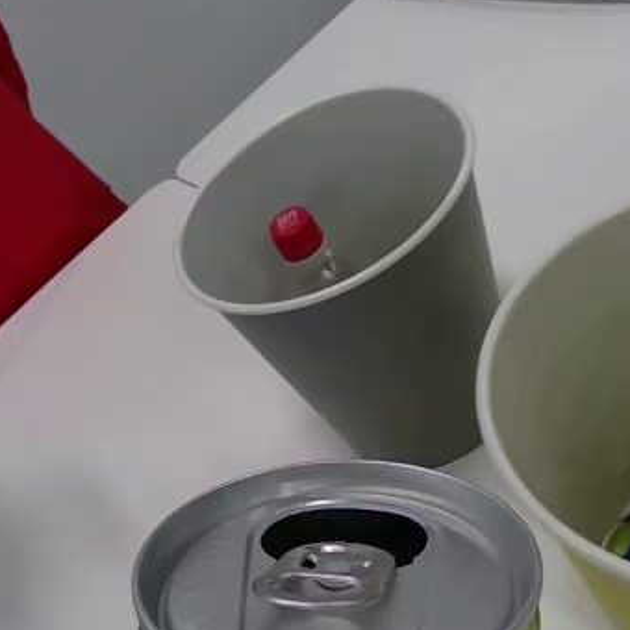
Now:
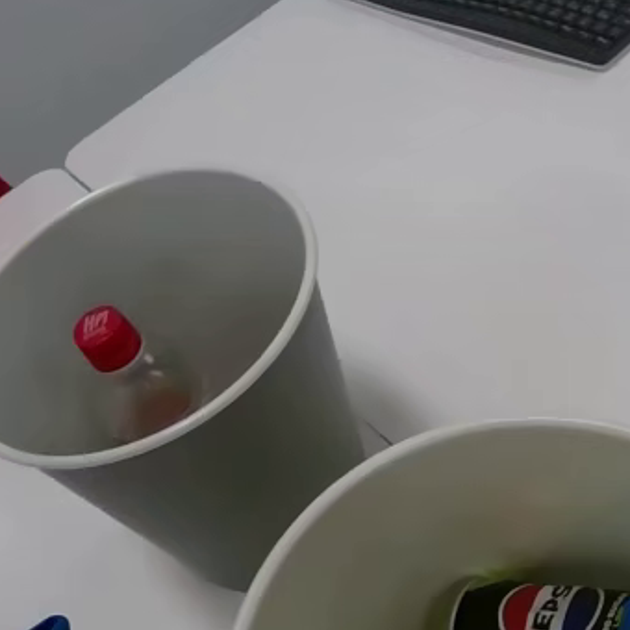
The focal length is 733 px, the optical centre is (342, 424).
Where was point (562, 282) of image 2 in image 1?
out of view
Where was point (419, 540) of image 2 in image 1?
[598, 325]
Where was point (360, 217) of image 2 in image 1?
hidden
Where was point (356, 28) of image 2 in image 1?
[421, 14]
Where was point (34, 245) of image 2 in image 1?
[218, 178]
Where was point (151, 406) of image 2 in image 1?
hidden
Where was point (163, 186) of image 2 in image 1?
[317, 116]
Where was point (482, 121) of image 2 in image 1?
[556, 64]
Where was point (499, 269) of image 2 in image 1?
[597, 178]
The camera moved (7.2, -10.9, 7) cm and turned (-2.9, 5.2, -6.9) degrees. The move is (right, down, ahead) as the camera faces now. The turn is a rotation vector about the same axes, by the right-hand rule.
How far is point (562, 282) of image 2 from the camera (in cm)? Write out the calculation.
In image 1: out of view, so can't triangulate
Depth ≈ 60.0 cm
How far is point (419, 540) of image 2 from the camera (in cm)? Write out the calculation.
In image 1: (598, 325)
Lens distortion: small
Corrected for the turn = (598, 325) rotated by (2.9, -5.2, 6.9) degrees = (539, 317)
Parallax in y = 317 - 540 = -223 px
Pixels from centre = 317 - 424 = -107 px
Depth = (focal length × move down - pixels from centre × move ahead) / parallax = (733 × (-10.9) - (-107) × 7) / (-223) = (-7989.7 - (-749)) / (-223) = -7240.7 / (-223) = 32.5 cm
